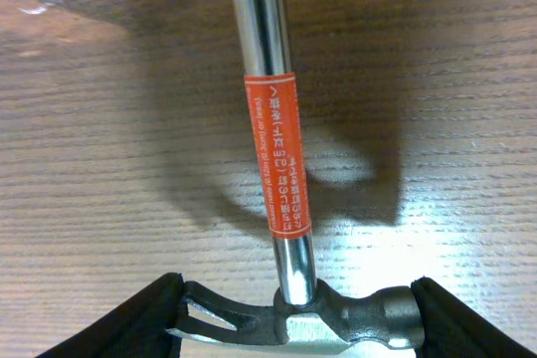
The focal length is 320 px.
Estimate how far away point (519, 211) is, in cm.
10.4
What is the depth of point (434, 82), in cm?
8.9
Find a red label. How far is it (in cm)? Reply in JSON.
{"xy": [271, 89], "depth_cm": 6.7}
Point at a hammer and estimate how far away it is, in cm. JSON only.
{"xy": [315, 322], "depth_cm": 8.3}
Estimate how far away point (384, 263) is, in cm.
11.6
